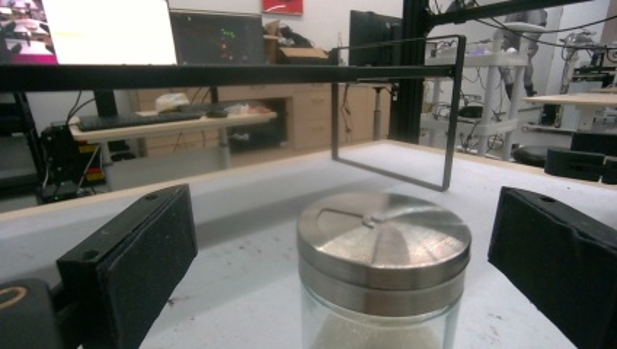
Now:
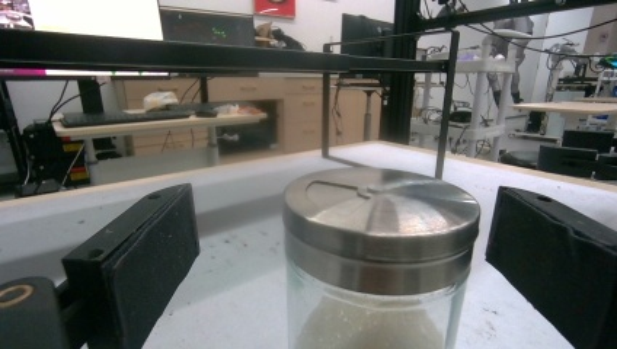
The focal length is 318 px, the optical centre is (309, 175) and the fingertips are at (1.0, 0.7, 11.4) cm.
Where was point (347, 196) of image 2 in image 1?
[353, 224]
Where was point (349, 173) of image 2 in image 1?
[356, 200]
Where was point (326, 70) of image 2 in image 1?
[334, 82]
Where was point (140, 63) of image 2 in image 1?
[149, 85]
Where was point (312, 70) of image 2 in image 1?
[320, 82]
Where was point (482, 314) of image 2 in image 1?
[486, 319]
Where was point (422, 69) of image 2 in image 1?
[429, 75]
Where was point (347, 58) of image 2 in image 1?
[354, 69]
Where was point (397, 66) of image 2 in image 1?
[404, 73]
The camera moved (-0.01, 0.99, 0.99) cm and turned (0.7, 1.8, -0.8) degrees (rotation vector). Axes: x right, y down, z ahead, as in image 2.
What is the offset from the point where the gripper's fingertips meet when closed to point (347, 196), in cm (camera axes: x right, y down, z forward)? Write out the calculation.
Same point in image 1: (353, 224)
Lens distortion: small
With the camera's turn undone = (353, 224) rotated by (-0.7, -1.8, 0.8) degrees = (342, 228)
Shift in y = 228 - 196 = 32 px
Pixels from centre = 228 - 175 = 53 px
Depth = (focal length * move down - pixels from centre * move ahead) / shift = (318 * 0.99 - 53 * 0.99) / 32 = (314.82 - 52.47) / 32 = 262.35 / 32 = 8.2 cm
Right of the camera = (x - centre x) * depth / focal length = (347 - 309) * 8.2 / 318 = 1.0 cm
Down from the camera = (y - centre y) * depth / focal length = (196 - 175) * 8.2 / 318 = 0.5 cm
From the fingertips = (right, down, depth) - fingertips = (1.0, 0.5, 8.2) - (1.0, 0.7, 11.4) = (0.0, -0.2, -3.2) cm
Between the fingers? maybe
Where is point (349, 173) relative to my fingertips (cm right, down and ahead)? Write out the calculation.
Same point in image 1: (356, 200)
Lens distortion: small
With the camera's turn undone = (356, 200) rotated by (-0.7, -1.8, 0.8) degrees = (346, 204)
Shift in y = 204 - 173 = 31 px
Pixels from centre = 204 - 175 = 29 px
Depth = (focal length * move down - pixels from centre * move ahead) / shift = (318 * 0.99 - 29 * 0.99) / 31 = (314.82 - 28.71) / 31 = 286.11 / 31 = 9.2 cm
Right of the camera = (x - centre x) * depth / focal length = (349 - 309) * 9.2 / 318 = 1.2 cm
Down from the camera = (y - centre y) * depth / focal length = (173 - 175) * 9.2 / 318 = -0.1 cm
From the fingertips = (right, down, depth) - fingertips = (1.2, -0.1, 9.2) - (1.0, 0.7, 11.4) = (0.2, -0.8, -2.2) cm
Between the fingers? maybe
